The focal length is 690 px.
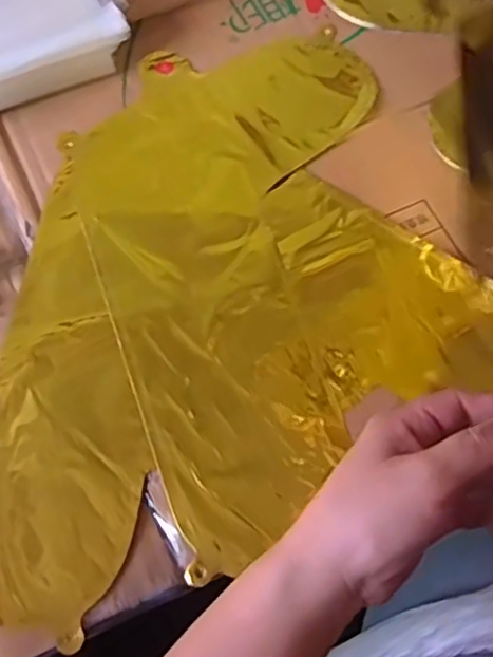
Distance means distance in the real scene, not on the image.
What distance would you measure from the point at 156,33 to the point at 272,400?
34.1 centimetres

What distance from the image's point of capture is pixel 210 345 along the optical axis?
46.8 centimetres

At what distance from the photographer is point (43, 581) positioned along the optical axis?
405mm

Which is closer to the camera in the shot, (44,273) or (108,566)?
(108,566)

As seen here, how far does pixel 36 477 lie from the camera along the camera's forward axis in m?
0.434

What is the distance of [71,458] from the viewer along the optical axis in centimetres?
44.1

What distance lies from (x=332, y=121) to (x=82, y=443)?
30.5 cm

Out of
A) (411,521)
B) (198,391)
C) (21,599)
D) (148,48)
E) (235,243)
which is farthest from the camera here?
(148,48)

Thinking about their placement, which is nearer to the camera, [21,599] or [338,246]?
[21,599]

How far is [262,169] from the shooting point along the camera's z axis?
524 mm

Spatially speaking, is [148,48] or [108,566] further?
[148,48]

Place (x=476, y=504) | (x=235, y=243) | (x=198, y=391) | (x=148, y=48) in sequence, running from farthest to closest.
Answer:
(x=148, y=48)
(x=235, y=243)
(x=198, y=391)
(x=476, y=504)

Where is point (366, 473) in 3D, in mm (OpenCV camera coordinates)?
(53, 64, 301)

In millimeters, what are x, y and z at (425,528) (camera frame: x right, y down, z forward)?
(76, 85, 292)

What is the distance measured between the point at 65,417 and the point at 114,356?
5.1 cm

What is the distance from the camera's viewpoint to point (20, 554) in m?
0.410

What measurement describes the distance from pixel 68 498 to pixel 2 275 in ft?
0.554

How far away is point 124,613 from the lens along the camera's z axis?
408 millimetres

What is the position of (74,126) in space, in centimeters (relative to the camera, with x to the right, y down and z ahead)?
(-13.6, -16.0, 55.7)

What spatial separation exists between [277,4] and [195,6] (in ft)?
0.232

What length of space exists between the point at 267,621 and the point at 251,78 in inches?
16.81

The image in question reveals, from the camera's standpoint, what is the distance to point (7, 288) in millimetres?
491

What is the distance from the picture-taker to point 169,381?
458 millimetres
